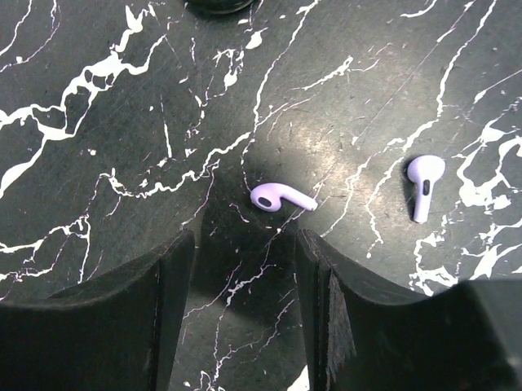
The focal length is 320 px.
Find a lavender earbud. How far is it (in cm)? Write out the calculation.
Location: (267, 195)
Endpoints: (250, 197), (308, 196)
Apparent size = sqrt((308 - 250)^2 + (197 - 196)^2) = 58 px
True size: about 3.0 cm
Depth = focal length * true size / apparent size = 320 * 3.0 / 58 = 16.6 cm
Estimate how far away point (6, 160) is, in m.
0.172
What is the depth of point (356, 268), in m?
0.095
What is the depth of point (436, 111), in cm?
15.6
